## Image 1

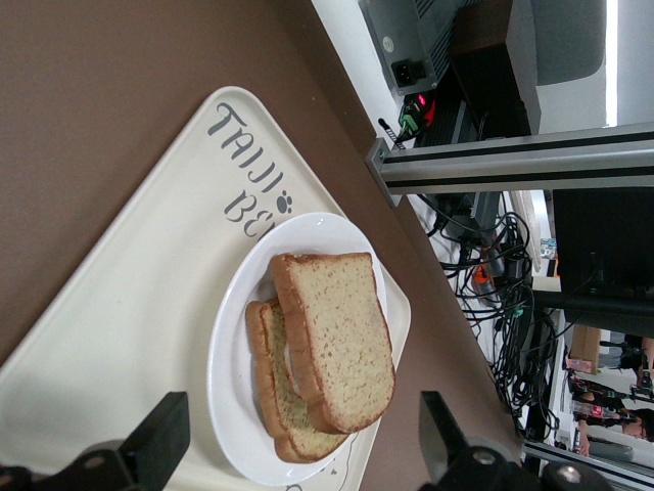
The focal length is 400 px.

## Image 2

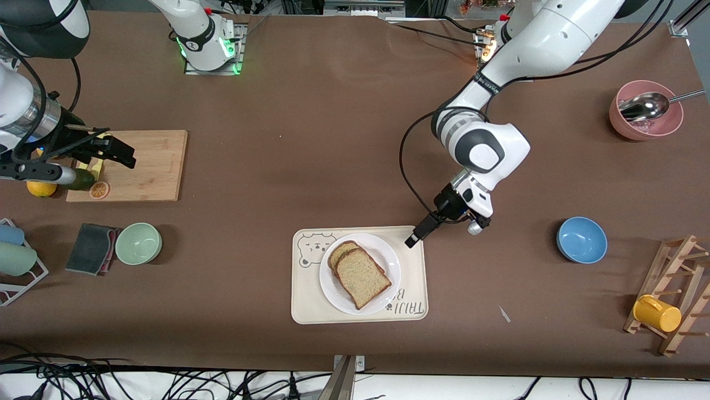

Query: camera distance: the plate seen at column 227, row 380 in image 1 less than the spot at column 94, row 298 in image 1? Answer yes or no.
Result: No.
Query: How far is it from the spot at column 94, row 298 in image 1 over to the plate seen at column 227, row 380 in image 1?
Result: Approximately 114 millimeters.
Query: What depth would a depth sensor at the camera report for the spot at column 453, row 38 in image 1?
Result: I'd say 490 millimeters.
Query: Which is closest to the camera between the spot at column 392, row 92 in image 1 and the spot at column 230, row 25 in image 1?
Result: Pretty sure it's the spot at column 230, row 25 in image 1.
